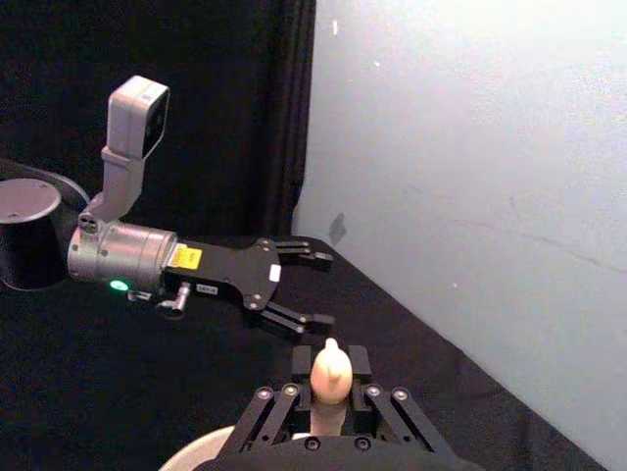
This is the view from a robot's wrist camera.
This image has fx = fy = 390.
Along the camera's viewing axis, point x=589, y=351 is 0.371m out.
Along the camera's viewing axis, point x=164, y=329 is 0.476m out.
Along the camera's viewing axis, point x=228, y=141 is 0.922m out.
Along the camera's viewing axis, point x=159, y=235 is 0.330m out.
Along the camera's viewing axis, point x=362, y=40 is 0.718m out.
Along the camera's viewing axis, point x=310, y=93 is 0.926m out.
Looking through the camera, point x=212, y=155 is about 0.916m away.
